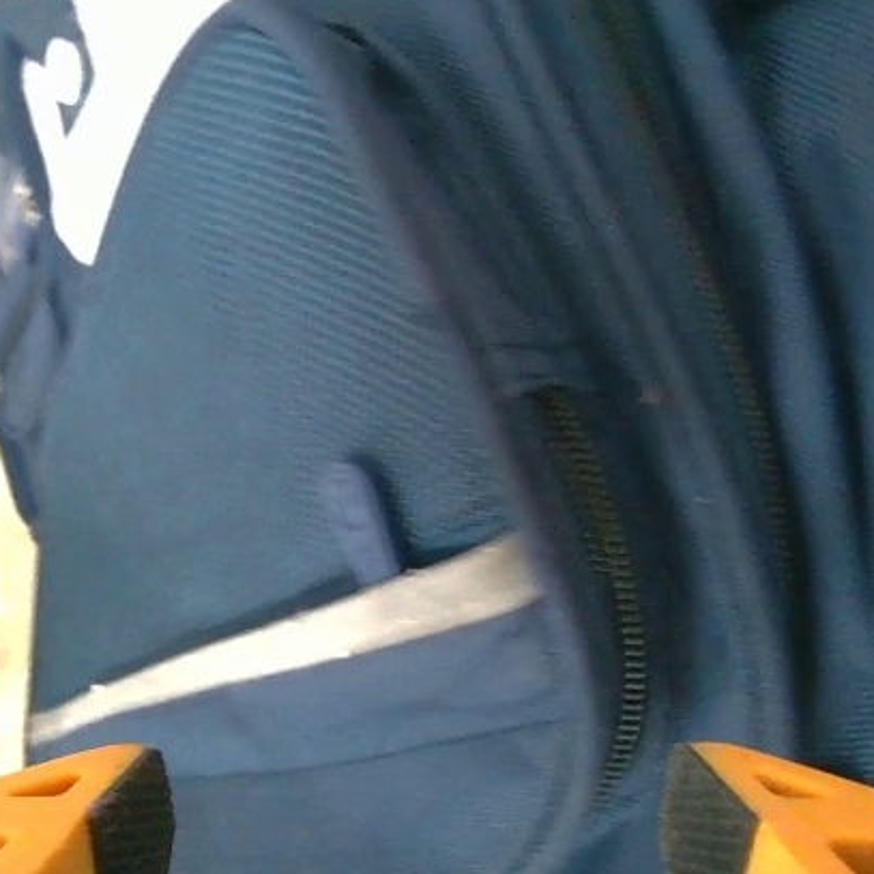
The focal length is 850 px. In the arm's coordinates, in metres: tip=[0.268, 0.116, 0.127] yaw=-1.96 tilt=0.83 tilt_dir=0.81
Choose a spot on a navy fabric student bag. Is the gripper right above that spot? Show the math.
Navy fabric student bag: at (552, 376)
Going straight down, the gripper lands at: (569, 703)
Gap right in the image ~ -0.011 m
Gap up in the image ~ 0.042 m
Image right, in the arm's axes = (cos(yaw), sin(yaw)) = (cos(-1.96), sin(-1.96)) = (-0.379, -0.925)
Image up, in the arm's axes = (-sin(yaw), cos(yaw)) = (0.925, -0.379)
Move = gap right * image right + gap up * image up = -0.011 * (-0.379, -0.925) + 0.042 * (0.925, -0.379) = (0.043, -0.006) m
Target = tip + move = (0.268, 0.116) + (0.043, -0.006) = (0.311, 0.110) m
Length of the move = sqrt(0.043**2 + (-0.006)**2) = 0.043 m
Lined up (within 0.02 m)? 0.043 >= 0.02, so no
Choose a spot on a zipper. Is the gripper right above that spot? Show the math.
Zipper: at (580, 467)
Going straight down, the gripper lands at: (569, 703)
Gap right in the image ~ -0.006 m
Gap up in the image ~ 0.030 m
Image right, in the arm's axes = (cos(yaw), sin(yaw)) = (cos(-1.96), sin(-1.96)) = (-0.379, -0.925)
Image up, in the arm's axes = (-sin(yaw), cos(yaw)) = (0.925, -0.379)
Move = gap right * image right + gap up * image up = -0.006 * (-0.379, -0.925) + 0.030 * (0.925, -0.379) = (0.030, -0.006) m
Target = tip + move = (0.268, 0.116) + (0.030, -0.006) = (0.298, 0.110) m
Length of the move = sqrt(0.030**2 + (-0.006)**2) = 0.031 m
Lined up (within 0.02 m)? 0.031 >= 0.02, so no
